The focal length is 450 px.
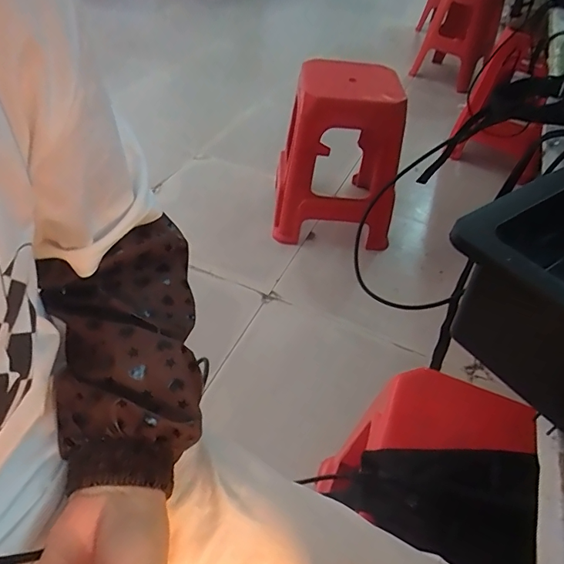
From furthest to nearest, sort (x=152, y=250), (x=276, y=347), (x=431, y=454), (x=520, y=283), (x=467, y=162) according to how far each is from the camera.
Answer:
(x=467, y=162)
(x=276, y=347)
(x=431, y=454)
(x=152, y=250)
(x=520, y=283)

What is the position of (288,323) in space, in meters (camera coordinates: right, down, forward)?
(0.018, 0.117, 1.269)

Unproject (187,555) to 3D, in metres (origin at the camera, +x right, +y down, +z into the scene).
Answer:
(-0.061, 0.177, 0.294)

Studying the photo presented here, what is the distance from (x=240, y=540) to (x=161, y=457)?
3.05 inches

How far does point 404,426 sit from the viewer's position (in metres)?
0.63

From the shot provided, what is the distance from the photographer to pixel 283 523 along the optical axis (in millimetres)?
304

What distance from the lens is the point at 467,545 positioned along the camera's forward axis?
426 mm

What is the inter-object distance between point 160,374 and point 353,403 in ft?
3.00

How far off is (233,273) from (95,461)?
1.11 meters

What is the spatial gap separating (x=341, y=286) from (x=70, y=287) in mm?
1098

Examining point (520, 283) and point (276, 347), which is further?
point (276, 347)

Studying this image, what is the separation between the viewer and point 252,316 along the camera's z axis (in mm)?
1294

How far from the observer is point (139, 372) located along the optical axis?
0.29m

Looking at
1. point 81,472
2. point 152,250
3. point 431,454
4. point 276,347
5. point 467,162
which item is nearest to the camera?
point 81,472

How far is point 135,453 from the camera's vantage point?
0.901 ft

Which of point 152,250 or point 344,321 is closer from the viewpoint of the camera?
point 152,250

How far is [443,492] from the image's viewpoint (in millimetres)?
459

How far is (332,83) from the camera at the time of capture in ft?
4.14

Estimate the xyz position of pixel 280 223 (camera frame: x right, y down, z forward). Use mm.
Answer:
(-4, -189, 1451)

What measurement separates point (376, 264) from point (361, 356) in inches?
17.53

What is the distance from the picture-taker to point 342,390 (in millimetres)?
1157

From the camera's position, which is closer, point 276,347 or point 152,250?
point 152,250

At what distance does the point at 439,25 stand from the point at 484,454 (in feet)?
8.32
